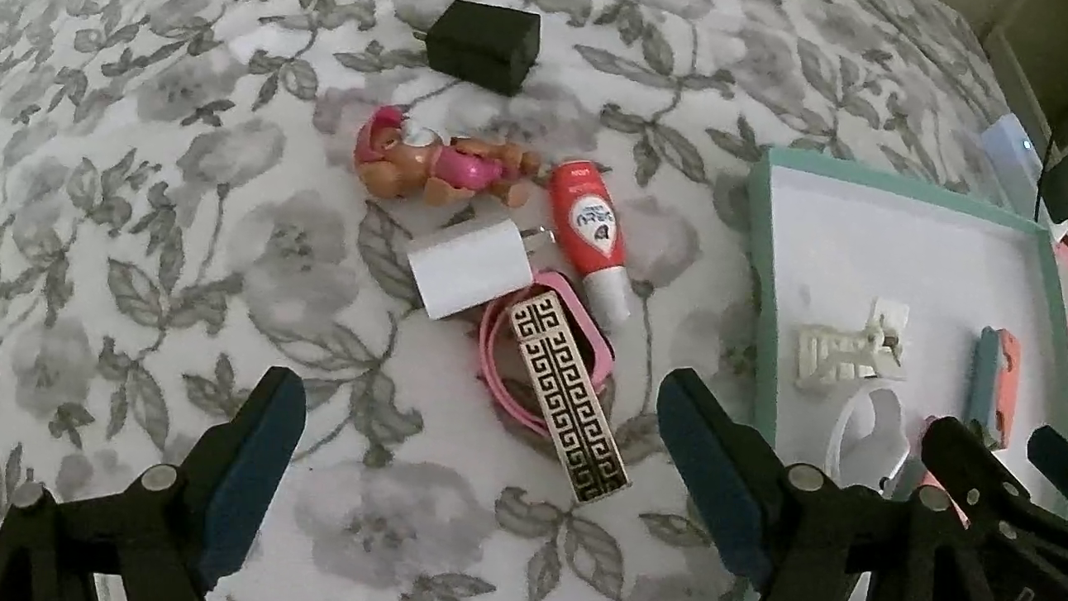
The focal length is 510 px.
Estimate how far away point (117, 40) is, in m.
0.31
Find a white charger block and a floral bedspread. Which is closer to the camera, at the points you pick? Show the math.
White charger block: at (464, 264), depth ≈ 18.7 cm
Floral bedspread: at (115, 212), depth ≈ 24.4 cm
Depths: 18.7 < 24.4
Closer: white charger block
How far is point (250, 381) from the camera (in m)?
0.21
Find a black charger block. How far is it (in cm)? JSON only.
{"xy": [482, 45], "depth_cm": 24.7}
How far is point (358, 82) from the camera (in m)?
0.27
